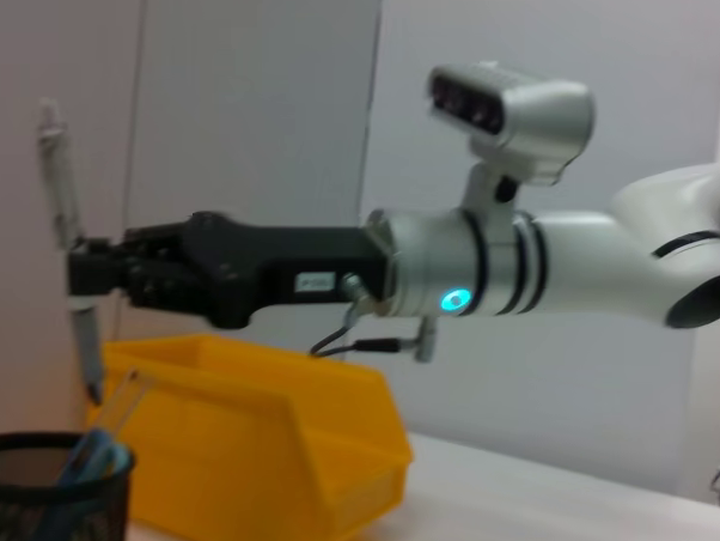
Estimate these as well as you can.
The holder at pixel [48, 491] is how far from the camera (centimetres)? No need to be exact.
30 centimetres

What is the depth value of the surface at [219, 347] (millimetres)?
627 millimetres

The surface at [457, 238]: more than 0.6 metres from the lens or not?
no

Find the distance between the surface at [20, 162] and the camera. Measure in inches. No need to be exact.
19 inches

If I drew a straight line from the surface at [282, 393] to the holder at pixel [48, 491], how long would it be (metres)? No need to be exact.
0.17 metres

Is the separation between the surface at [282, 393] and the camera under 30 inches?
yes

